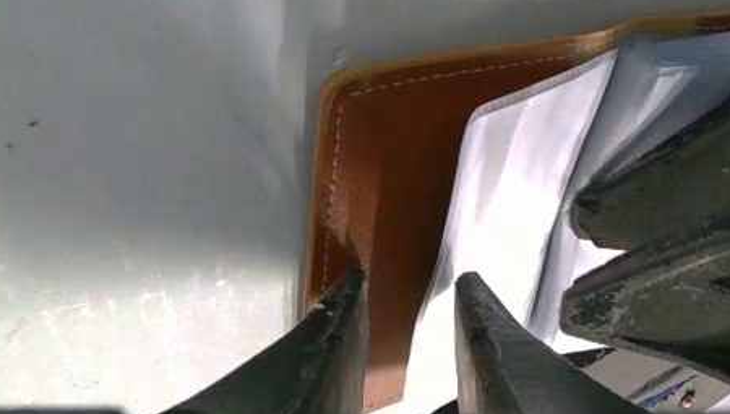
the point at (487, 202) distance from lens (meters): 0.162
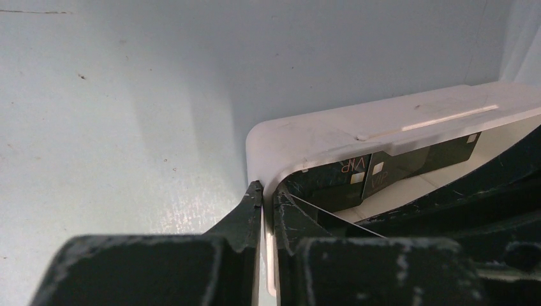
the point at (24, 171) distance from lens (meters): 0.131
